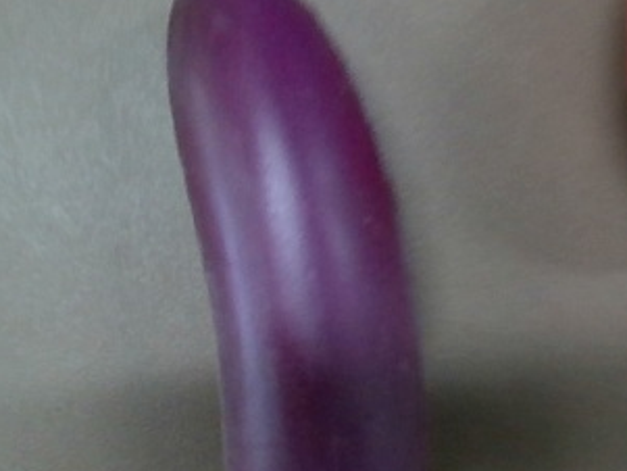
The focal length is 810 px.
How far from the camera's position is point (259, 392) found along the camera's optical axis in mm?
146

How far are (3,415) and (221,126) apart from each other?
0.280 feet

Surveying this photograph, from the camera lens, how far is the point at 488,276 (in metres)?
0.187

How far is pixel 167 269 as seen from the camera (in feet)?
0.606

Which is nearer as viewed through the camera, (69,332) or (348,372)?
(348,372)

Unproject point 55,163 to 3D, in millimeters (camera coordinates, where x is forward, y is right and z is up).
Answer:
(185, -56, 15)

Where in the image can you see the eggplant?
(309, 449)

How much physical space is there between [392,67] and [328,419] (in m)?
0.086

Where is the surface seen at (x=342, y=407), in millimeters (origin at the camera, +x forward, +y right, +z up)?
(144, 5, -31)

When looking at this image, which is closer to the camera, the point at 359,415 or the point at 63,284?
the point at 359,415

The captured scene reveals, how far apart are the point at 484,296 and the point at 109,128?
0.305 feet

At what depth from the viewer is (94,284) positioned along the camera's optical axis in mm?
184

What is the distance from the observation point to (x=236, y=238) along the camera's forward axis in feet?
0.482

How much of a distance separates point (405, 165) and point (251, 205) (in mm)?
54

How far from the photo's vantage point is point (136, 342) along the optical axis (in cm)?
18.4

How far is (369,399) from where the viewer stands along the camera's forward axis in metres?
0.146

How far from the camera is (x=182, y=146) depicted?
0.156 meters
